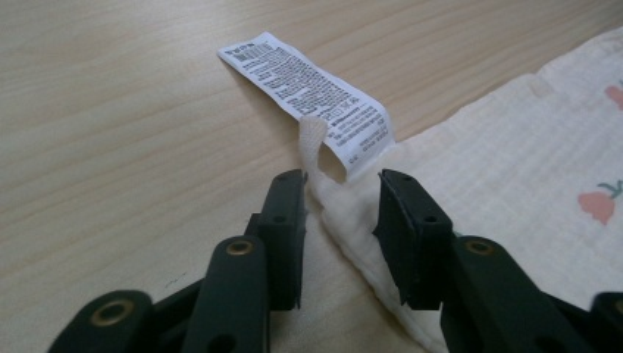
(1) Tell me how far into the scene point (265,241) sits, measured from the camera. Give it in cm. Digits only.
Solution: 7.1
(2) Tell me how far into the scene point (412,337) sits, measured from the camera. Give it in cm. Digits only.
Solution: 10.0
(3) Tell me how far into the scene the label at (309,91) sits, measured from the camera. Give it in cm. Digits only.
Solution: 14.3
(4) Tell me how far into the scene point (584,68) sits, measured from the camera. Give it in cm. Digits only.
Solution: 19.1
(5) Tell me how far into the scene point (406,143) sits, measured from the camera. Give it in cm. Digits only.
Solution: 14.0
